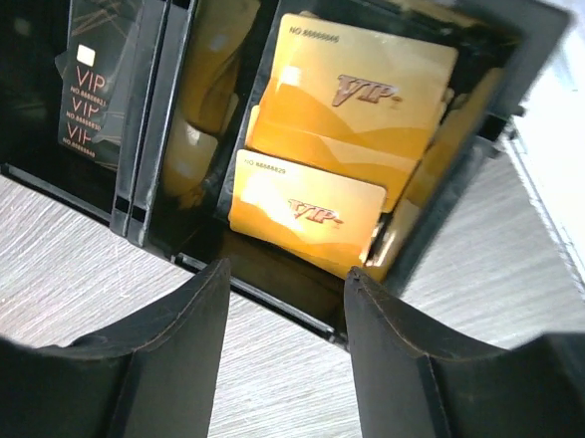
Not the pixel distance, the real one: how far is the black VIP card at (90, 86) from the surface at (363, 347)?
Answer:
About 0.220 m.
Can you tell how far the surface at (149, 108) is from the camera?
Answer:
About 0.151 m.
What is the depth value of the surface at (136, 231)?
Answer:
About 0.175 m.
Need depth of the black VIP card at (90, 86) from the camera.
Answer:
About 0.232 m.
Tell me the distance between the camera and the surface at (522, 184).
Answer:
About 0.197 m.
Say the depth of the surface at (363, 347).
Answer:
About 0.108 m.
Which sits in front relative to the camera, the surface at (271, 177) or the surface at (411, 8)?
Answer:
The surface at (411, 8).
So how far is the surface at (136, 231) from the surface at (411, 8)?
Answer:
About 0.156 m.
